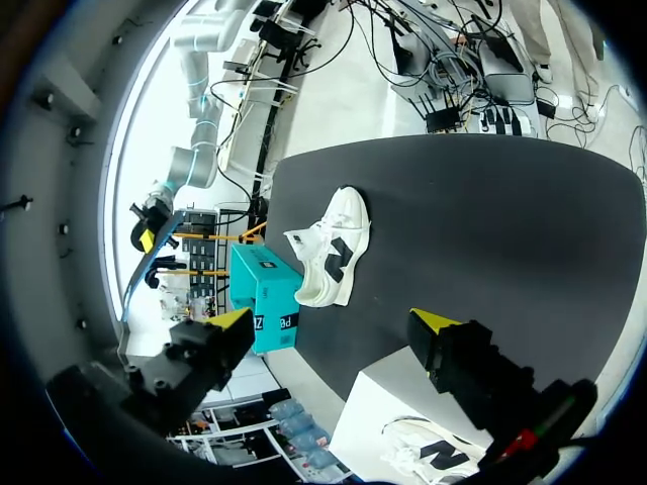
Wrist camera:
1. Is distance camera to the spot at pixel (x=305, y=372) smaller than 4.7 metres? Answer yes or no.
Yes.
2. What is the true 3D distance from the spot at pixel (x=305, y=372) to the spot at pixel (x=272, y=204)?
~2.0 metres.
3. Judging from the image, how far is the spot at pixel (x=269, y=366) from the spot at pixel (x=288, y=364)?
~0.8 metres.
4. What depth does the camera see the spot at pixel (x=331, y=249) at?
~0.4 metres.
